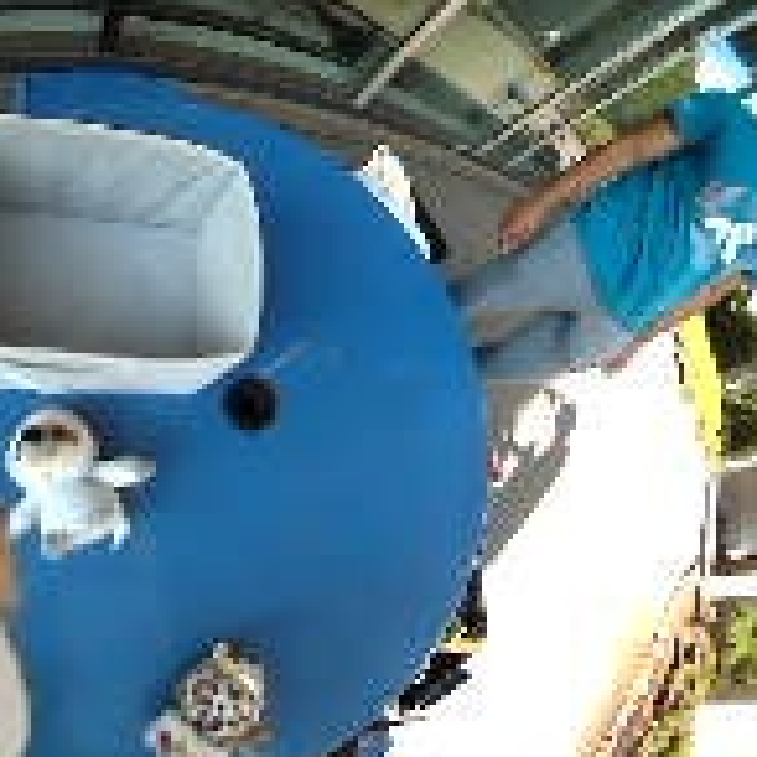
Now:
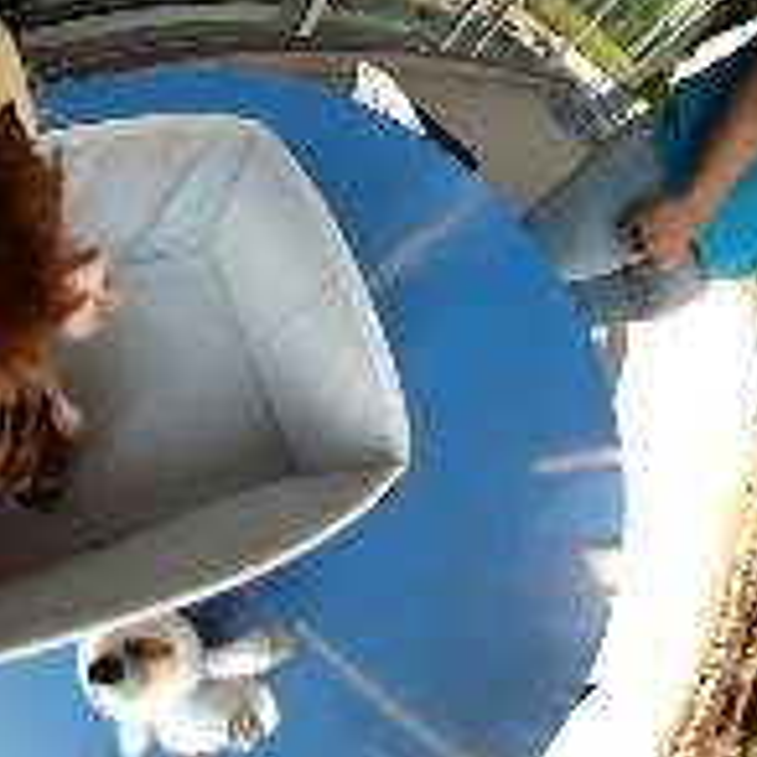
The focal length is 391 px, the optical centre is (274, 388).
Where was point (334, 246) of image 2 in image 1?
[253, 239]
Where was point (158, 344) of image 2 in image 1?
[140, 276]
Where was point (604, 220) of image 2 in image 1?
[526, 319]
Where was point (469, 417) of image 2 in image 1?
[340, 409]
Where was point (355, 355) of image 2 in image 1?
[243, 299]
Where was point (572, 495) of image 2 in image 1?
[419, 510]
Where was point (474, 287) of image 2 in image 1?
[381, 327]
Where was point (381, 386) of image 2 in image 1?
[248, 314]
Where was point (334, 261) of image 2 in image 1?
[249, 247]
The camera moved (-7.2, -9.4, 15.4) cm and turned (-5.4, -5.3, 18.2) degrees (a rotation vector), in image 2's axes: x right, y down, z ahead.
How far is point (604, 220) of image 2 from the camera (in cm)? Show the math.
In image 1: (526, 319)
Lens distortion: too large to triangulate
Estimated depth: about 58.2 cm
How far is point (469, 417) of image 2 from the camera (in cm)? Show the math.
In image 1: (340, 409)
Lens distortion: too large to triangulate
Estimated depth: about 41.3 cm
